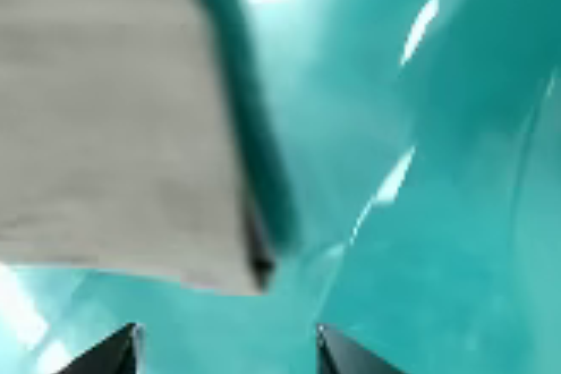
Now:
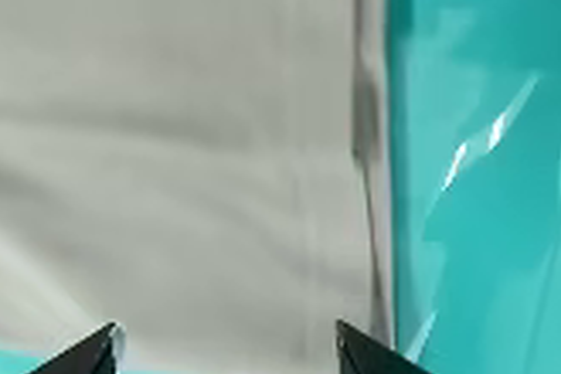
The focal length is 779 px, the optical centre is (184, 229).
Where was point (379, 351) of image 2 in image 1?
on the gripper
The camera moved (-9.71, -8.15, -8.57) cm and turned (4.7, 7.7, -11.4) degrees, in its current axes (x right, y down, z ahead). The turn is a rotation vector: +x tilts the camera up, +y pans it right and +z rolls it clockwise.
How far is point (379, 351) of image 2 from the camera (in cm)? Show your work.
Same point in image 1: it moves with the camera, so can't triangulate
Estimated depth ~ 15.4 cm
